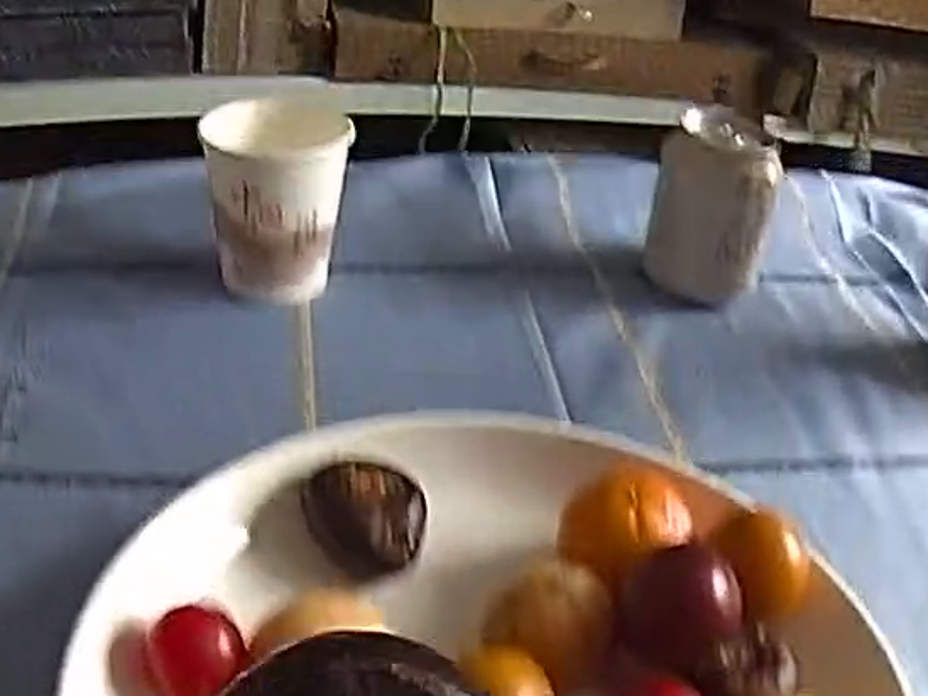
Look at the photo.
The width of the paper cup at 274,156 is 59 millimetres.
Looking through the camera, the red tomato at 200,651 is about 293 millimetres away.
